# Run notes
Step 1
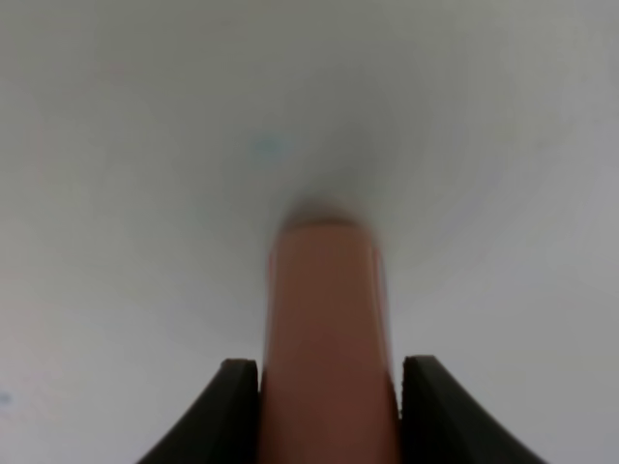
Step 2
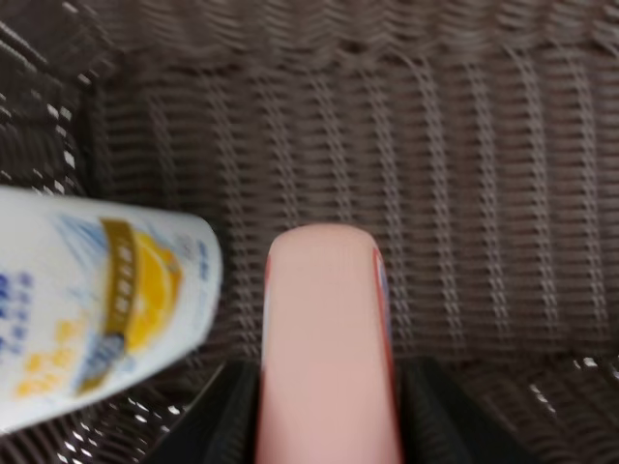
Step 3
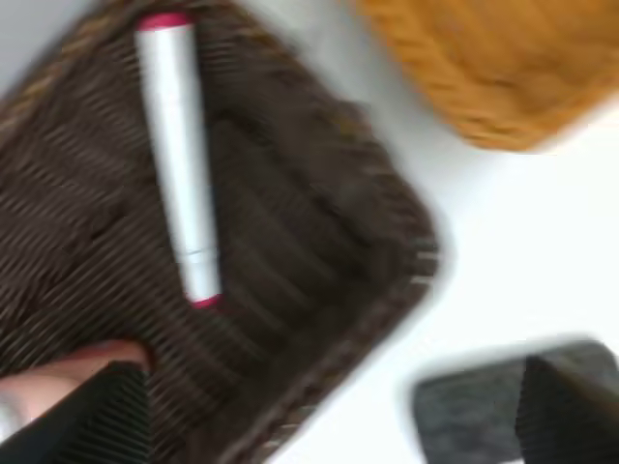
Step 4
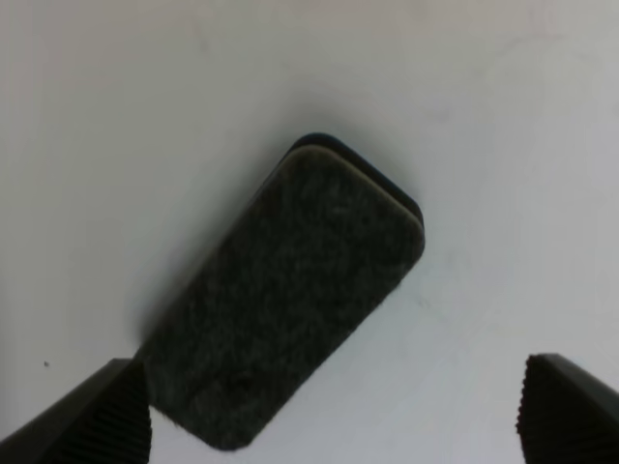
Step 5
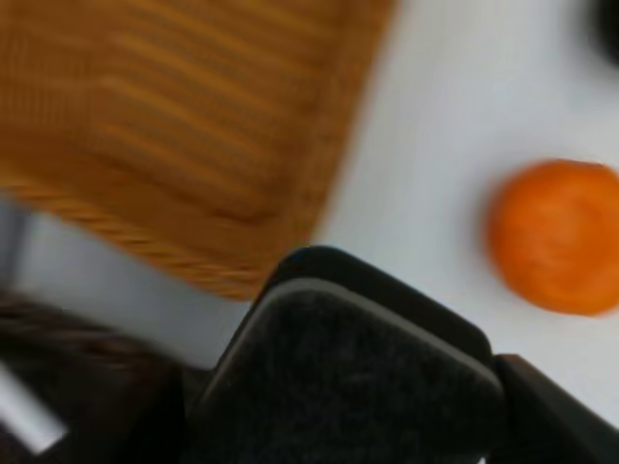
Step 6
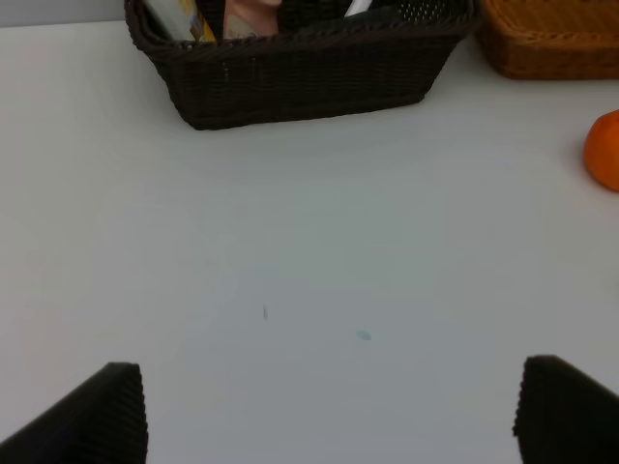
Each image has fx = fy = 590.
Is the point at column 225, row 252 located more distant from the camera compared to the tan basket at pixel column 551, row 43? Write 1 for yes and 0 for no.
0
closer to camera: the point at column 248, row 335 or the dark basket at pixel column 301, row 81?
point at column 248, row 335
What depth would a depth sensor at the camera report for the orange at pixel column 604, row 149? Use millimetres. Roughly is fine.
401
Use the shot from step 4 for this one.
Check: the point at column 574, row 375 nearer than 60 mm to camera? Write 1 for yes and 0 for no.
0
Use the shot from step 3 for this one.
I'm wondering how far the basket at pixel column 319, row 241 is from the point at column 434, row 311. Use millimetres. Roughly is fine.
73
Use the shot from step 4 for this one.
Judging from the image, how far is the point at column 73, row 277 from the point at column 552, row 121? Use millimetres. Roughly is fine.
162
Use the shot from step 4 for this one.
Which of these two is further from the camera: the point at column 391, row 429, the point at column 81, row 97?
point at column 391, row 429
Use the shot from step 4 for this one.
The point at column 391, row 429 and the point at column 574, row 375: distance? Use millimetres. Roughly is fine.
129
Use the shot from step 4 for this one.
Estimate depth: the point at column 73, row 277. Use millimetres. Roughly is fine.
205
